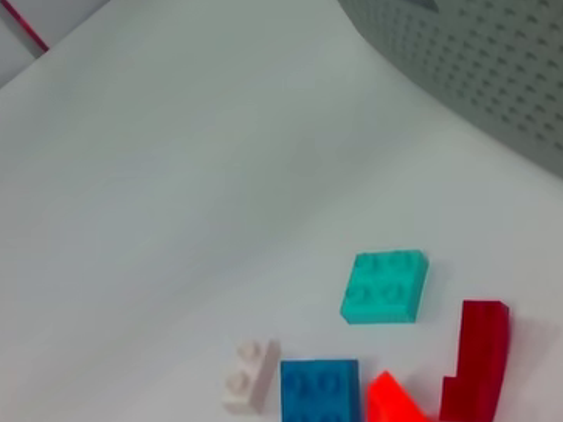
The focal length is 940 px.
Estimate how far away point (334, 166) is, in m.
0.482
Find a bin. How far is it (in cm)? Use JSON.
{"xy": [493, 0], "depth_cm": 30.9}
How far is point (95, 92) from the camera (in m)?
0.702
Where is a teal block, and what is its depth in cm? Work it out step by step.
Position in the image: (385, 286)
Endpoints: (346, 287), (424, 287)
Size in the image = 424 - 346 = 78 px
True size: about 3.3 cm
Depth = focal length * true size / size in the image = 940 * 3.3 / 78 = 39.8 cm
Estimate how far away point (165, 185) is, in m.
0.560
